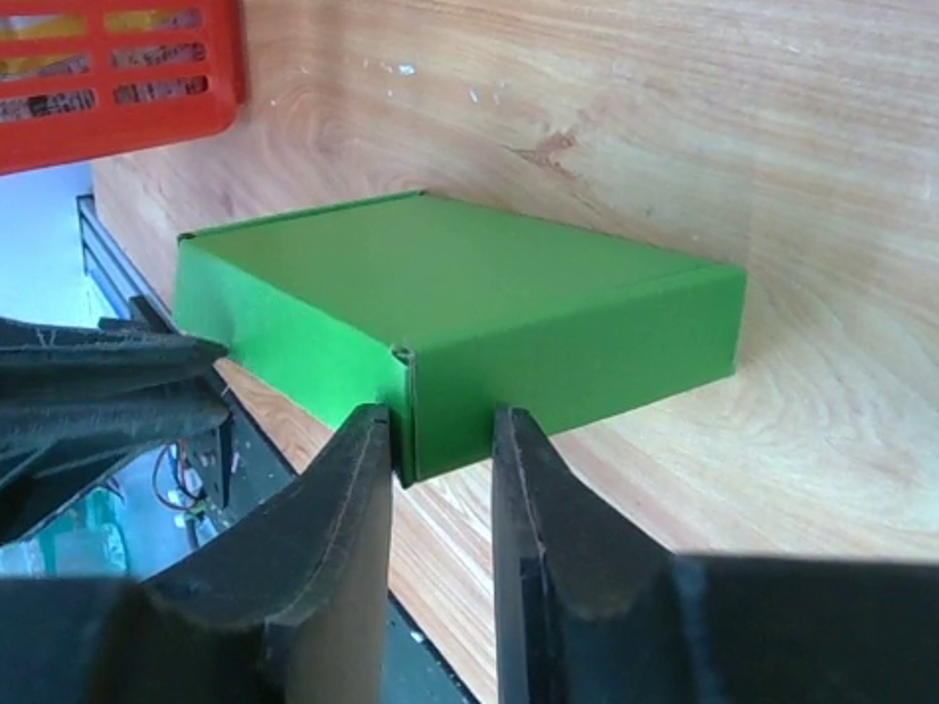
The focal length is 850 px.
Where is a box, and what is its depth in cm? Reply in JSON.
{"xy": [422, 303], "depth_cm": 16.3}
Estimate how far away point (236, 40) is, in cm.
38.2
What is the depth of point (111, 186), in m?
0.67
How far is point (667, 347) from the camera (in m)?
0.17
